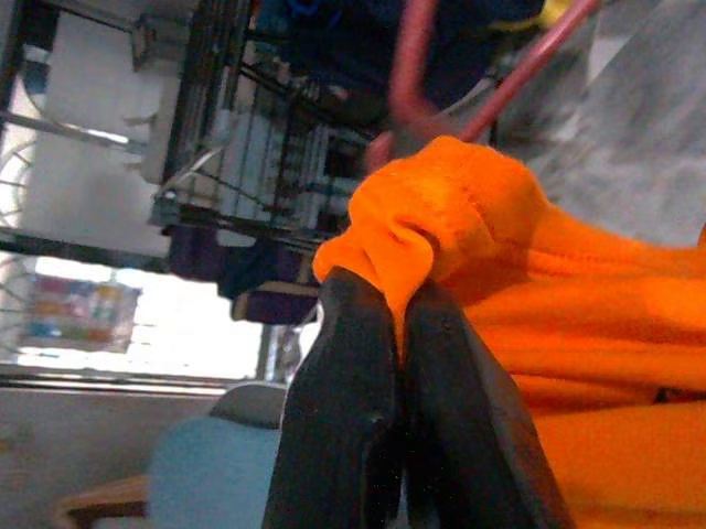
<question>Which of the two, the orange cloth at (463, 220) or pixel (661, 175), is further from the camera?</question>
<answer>Given the orange cloth at (463, 220) and pixel (661, 175), the farther one from the lens is pixel (661, 175).</answer>
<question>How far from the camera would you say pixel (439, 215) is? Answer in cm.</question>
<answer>In this image, the depth of pixel (439, 215) is roughly 8.5 cm.</answer>
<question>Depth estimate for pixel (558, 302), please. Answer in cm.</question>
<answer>From the lens, pixel (558, 302) is about 10.5 cm away.</answer>
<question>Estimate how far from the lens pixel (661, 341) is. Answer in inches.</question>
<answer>Seen from the camera, pixel (661, 341) lies at a depth of 4.1 in.</answer>
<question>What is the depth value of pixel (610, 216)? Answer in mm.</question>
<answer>From where the picture was taken, pixel (610, 216) is about 940 mm away.</answer>
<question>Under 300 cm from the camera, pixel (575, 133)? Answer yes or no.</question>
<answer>Yes</answer>
